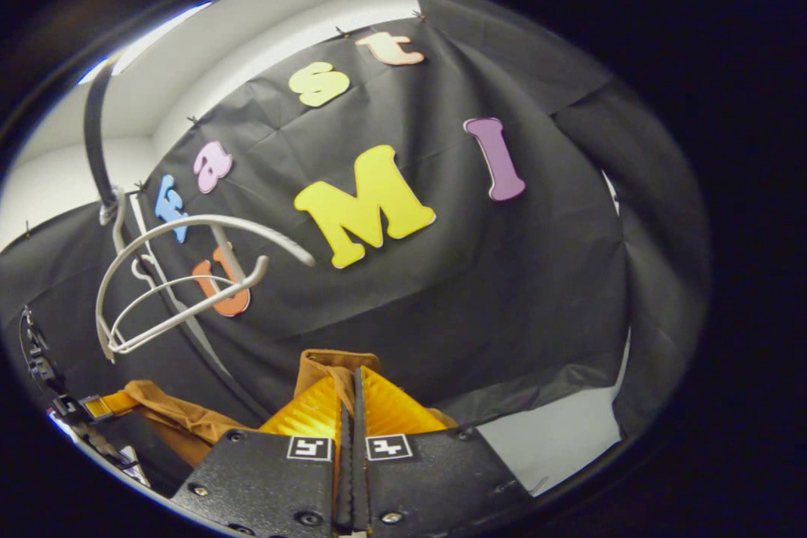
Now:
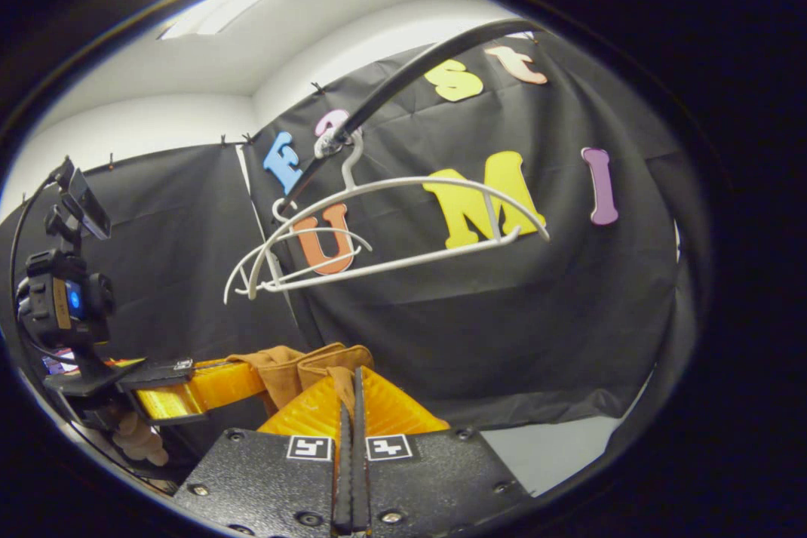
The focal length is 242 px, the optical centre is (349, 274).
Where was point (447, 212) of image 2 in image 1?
[325, 228]
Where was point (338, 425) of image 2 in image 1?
on the gripper
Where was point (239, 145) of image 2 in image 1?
[133, 194]
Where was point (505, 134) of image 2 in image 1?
[374, 129]
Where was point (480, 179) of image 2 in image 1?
[352, 185]
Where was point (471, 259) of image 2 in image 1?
[364, 273]
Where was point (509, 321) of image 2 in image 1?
[427, 327]
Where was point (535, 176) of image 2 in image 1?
[413, 166]
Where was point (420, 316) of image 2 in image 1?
[330, 341]
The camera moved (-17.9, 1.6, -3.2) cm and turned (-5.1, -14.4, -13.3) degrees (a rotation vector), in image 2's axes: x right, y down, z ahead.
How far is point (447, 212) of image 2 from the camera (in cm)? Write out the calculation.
Same point in image 1: (325, 228)
Lens distortion: too large to triangulate
Estimated depth ≈ 75.3 cm
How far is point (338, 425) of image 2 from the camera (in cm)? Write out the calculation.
Same point in image 1: it moves with the camera, so can't triangulate
Estimated depth ≈ 8.1 cm
